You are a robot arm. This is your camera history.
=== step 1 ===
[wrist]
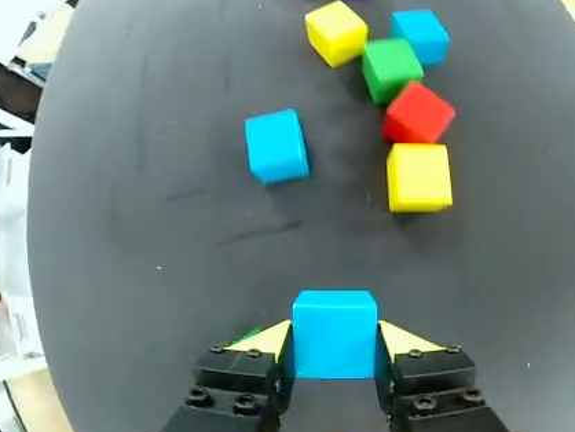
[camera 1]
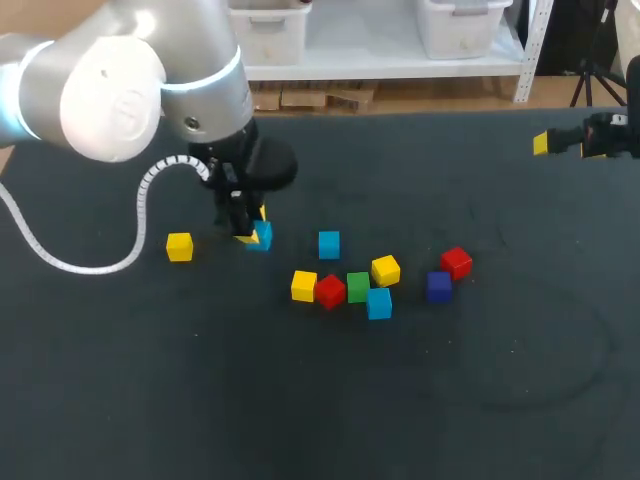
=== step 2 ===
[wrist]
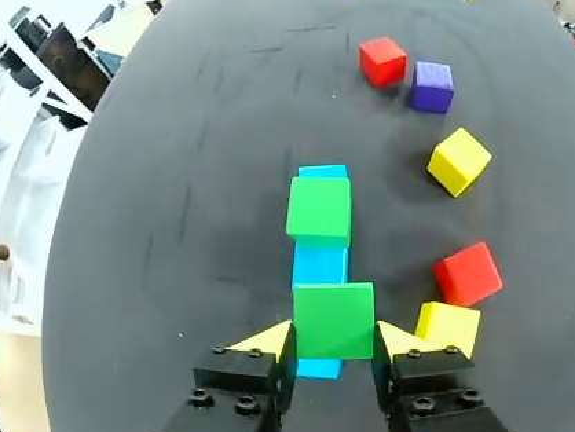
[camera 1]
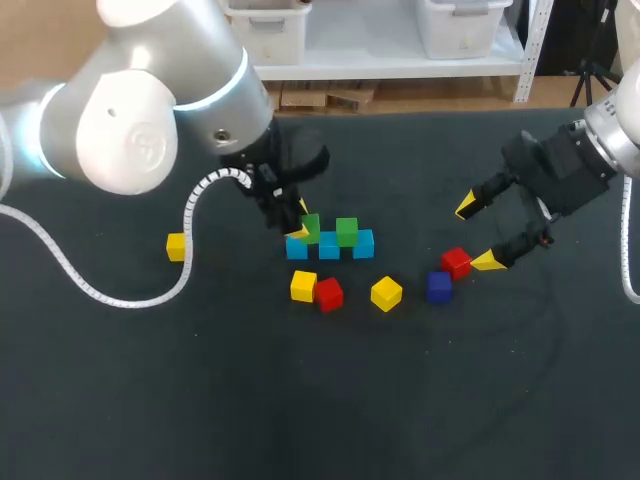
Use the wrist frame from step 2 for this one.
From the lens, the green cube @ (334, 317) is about 108 millimeters away.
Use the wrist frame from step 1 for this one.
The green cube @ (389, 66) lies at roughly 147 millimeters from the camera.
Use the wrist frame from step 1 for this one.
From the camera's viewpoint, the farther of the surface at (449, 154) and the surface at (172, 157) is the surface at (172, 157).
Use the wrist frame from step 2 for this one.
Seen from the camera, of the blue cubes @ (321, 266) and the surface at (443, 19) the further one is the surface at (443, 19).
